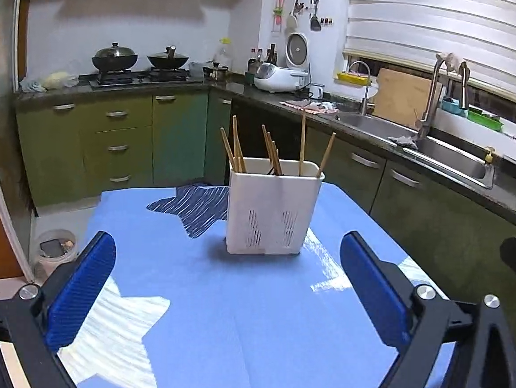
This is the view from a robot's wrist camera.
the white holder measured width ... 0.135 metres
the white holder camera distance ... 0.410 metres
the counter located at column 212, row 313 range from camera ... 0.332 metres
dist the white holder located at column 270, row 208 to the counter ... 0.178 metres
